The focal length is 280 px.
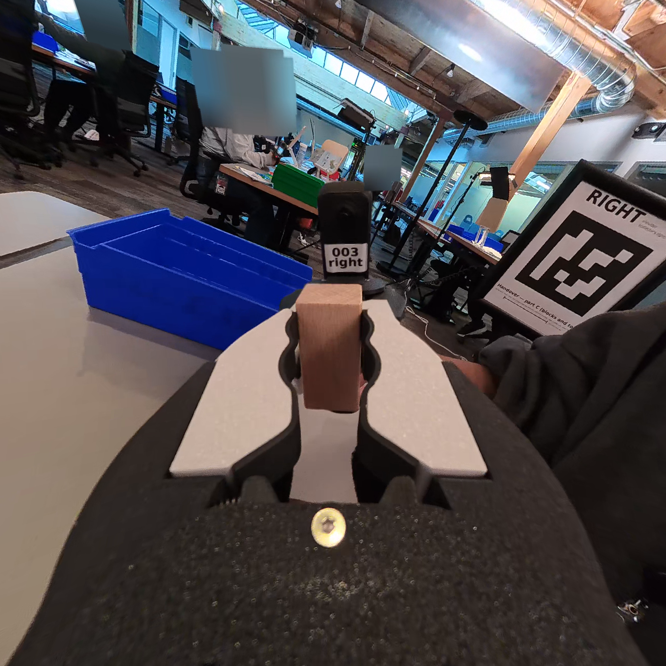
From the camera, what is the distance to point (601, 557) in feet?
0.901

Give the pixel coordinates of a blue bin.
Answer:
[172,266]

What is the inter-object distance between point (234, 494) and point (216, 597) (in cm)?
2.4

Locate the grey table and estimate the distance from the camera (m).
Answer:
(72,414), 0.262 m

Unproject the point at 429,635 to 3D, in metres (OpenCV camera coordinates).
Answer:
(0.013, 0.041, 0.038)

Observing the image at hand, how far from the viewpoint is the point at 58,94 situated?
8.364 ft

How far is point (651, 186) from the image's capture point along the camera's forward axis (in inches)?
128.79

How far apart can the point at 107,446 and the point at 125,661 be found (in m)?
0.285

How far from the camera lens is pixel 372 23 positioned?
15.669 ft

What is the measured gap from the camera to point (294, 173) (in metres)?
1.500

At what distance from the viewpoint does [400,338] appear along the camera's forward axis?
10.4cm

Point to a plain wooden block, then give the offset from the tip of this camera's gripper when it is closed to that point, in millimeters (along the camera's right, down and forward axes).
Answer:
(329, 346), offset (0, 16, -14)

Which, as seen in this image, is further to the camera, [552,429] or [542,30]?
[542,30]

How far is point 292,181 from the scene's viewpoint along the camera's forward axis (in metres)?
1.527

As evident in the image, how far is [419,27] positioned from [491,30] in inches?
29.49

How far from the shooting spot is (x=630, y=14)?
8.659 ft

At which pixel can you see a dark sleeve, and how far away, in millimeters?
(577,378), 346 millimeters

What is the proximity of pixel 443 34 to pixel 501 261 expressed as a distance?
4.033 metres

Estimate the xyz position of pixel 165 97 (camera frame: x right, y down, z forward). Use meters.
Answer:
(-2.262, -3.169, 3.768)

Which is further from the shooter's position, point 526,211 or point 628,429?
point 526,211
